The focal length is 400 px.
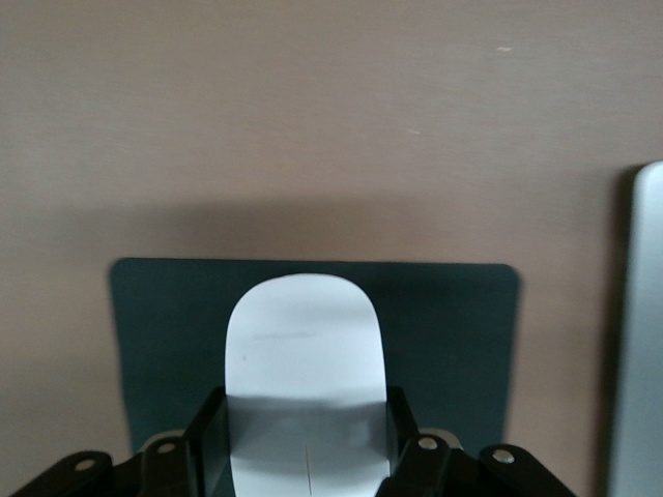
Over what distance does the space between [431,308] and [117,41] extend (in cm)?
18.9

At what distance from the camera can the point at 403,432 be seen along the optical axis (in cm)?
12.2

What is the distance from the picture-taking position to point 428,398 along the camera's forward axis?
20.4 cm

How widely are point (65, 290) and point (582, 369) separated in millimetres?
264

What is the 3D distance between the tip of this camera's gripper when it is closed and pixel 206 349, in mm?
72

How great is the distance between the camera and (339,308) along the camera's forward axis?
0.486 ft

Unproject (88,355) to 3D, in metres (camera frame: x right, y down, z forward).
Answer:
(-0.132, 0.055, 0.213)

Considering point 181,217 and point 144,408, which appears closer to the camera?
point 181,217

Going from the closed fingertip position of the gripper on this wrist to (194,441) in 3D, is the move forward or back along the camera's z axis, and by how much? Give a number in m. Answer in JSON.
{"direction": "back", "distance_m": 0.045}

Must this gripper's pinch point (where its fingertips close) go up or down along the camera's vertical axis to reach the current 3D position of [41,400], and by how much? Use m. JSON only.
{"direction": "down", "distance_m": 0.020}

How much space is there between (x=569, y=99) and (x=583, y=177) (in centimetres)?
3.4

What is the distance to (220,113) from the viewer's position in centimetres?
18.1

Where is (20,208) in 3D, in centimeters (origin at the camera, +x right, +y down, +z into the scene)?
(-15.7, -2.2, 19.8)

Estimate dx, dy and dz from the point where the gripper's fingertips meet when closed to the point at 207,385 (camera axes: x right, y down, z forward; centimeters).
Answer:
(-5.7, 0.8, 4.8)

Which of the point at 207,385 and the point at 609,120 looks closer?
the point at 609,120

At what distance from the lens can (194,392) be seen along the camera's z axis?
214 millimetres

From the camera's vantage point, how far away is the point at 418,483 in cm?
9.0

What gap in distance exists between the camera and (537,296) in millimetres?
189

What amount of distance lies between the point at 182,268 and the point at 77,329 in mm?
70

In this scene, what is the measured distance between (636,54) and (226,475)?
268 millimetres

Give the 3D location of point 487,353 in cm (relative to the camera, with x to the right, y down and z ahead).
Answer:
(7.5, 5.0, 19.7)

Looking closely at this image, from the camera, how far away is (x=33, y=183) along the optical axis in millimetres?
195

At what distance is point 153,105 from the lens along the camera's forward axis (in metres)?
0.183

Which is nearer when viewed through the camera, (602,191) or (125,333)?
(602,191)

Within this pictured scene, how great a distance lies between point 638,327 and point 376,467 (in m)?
0.138
